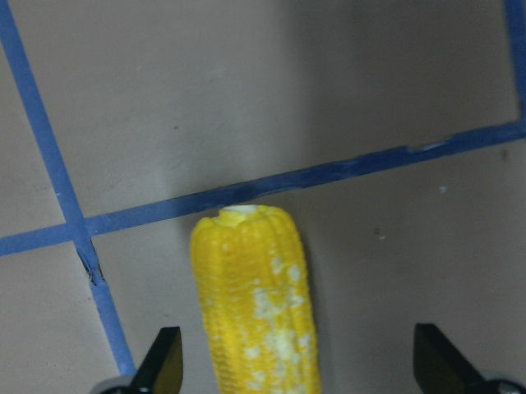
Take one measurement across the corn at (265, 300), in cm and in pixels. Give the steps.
Real size: about 4.9 cm
Edges: (202, 310), (308, 295)
Apparent size = sqrt((308 - 202)^2 + (310 - 295)^2) = 107 px
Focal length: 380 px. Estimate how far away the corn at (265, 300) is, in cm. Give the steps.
Depth = focal length * real size / apparent size = 380 * 4.9 / 107 = 17.4 cm
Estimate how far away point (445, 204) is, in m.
0.198
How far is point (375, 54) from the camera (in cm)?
18.3
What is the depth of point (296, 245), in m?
0.174
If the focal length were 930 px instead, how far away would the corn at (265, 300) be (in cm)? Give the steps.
Depth = focal length * real size / apparent size = 930 * 4.9 / 107 = 42.6 cm
